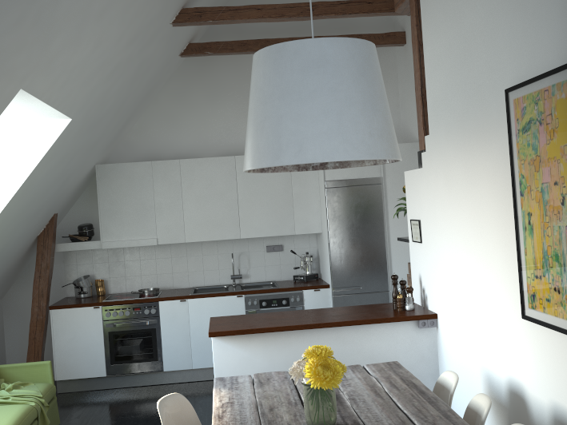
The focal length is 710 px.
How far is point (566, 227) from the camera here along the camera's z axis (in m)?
3.12

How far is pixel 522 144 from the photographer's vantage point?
3496 millimetres

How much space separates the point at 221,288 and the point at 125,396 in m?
1.67

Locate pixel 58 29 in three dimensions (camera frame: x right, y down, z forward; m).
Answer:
(-1.30, -1.06, 4.08)

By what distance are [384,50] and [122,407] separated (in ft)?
16.0

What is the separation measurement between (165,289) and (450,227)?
4.21 m

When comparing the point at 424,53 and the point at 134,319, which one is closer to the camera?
the point at 424,53

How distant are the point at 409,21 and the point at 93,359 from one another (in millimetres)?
4911

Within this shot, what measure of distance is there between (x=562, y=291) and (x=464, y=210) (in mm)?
1349

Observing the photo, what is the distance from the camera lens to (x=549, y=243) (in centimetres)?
330

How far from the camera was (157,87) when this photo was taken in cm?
779

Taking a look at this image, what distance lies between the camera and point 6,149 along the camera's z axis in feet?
18.2

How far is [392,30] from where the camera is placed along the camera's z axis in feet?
27.3

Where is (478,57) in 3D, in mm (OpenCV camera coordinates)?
(1117, -886, 4066)

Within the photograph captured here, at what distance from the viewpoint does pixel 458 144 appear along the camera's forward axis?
4509 millimetres

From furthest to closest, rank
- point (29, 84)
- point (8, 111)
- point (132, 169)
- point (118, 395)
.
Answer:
1. point (132, 169)
2. point (118, 395)
3. point (8, 111)
4. point (29, 84)

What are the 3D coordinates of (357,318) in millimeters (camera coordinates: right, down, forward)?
(545, 785, 5266)

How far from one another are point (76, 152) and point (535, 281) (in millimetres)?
4399

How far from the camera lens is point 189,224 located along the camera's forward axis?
767cm

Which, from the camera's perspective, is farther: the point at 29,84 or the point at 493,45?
the point at 29,84

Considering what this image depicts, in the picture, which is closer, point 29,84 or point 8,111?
point 29,84

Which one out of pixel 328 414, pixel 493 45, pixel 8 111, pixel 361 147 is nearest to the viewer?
pixel 361 147

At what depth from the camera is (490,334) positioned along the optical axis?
13.8 ft
